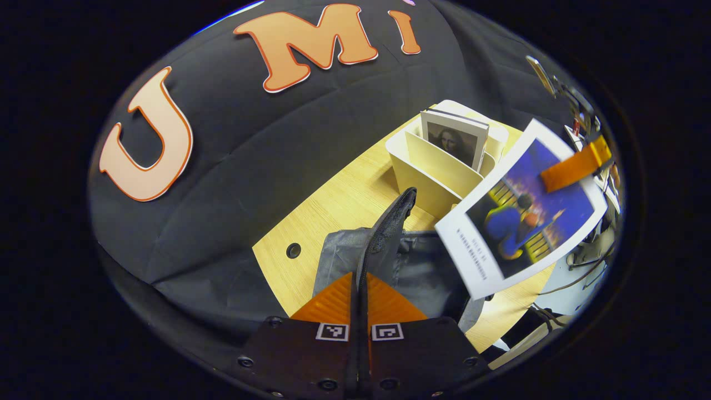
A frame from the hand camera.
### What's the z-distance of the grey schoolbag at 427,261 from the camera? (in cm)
35.3 cm

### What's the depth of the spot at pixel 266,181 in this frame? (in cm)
44.1 cm

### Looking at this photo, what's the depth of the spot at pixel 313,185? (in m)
0.579 m

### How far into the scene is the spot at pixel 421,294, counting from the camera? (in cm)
31.1 cm

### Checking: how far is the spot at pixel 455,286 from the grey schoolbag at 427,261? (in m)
0.096 m

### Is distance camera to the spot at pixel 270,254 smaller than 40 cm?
no

